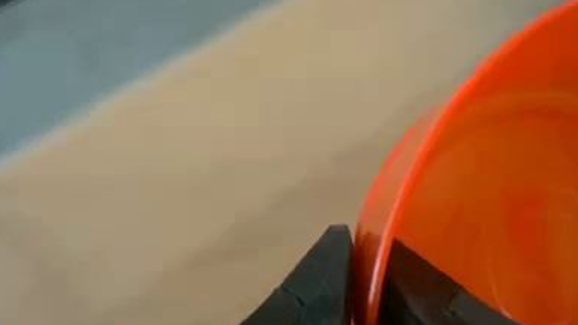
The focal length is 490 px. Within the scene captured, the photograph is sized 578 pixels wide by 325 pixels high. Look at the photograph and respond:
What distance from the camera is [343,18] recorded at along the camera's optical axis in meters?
0.21

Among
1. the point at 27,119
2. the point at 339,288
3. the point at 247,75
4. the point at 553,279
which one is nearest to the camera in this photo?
the point at 339,288

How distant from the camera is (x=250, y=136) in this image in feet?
0.64

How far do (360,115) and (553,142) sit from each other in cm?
8.5

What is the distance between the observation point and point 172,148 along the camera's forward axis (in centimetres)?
19.3

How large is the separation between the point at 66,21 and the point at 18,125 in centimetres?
29.5

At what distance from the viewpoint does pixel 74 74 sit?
1.20 metres

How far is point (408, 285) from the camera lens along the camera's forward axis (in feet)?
0.24

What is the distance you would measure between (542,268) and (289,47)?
0.433 feet

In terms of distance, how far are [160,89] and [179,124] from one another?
18mm

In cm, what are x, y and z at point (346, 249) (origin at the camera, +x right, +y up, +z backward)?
(1.1, -1.6, -9.0)

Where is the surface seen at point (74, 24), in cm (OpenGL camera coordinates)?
(-54.0, 34.8, -124.9)

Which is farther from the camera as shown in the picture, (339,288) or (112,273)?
(112,273)

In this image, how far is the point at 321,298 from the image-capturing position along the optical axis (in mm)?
70

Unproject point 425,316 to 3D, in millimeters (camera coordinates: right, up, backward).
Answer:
(18, -21, -64)

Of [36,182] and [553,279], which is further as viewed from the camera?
[36,182]

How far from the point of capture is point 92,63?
1.21m

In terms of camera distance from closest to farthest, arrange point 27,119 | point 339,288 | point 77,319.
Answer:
point 339,288, point 77,319, point 27,119

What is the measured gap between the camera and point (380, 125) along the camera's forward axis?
0.646 ft

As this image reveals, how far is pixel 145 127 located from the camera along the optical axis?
7.72 inches

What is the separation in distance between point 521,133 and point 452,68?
90mm

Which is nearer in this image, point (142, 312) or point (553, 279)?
point (553, 279)

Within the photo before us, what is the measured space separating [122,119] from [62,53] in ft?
3.81
